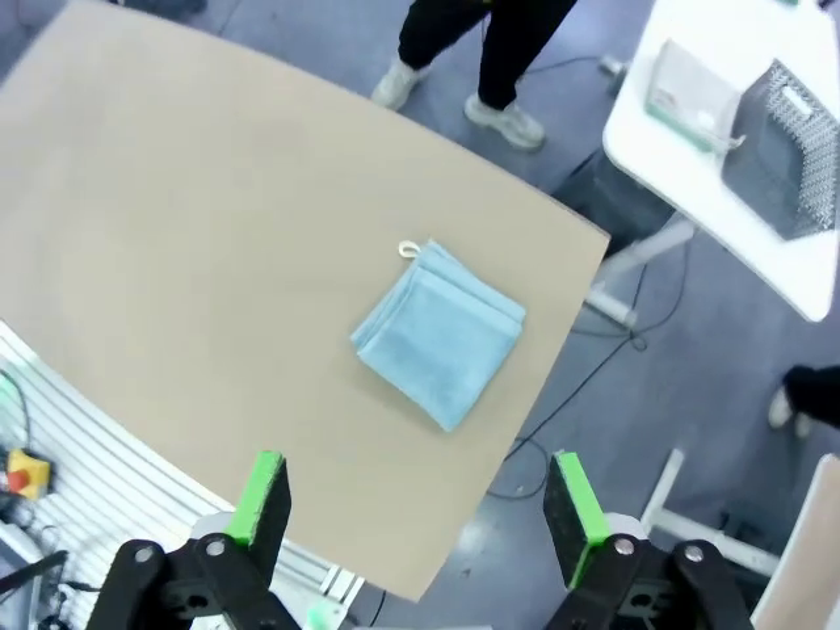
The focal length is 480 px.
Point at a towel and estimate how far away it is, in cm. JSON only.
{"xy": [439, 335], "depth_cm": 61.0}
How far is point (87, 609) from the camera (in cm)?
64.1
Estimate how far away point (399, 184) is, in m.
0.65
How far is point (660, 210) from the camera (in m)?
1.19
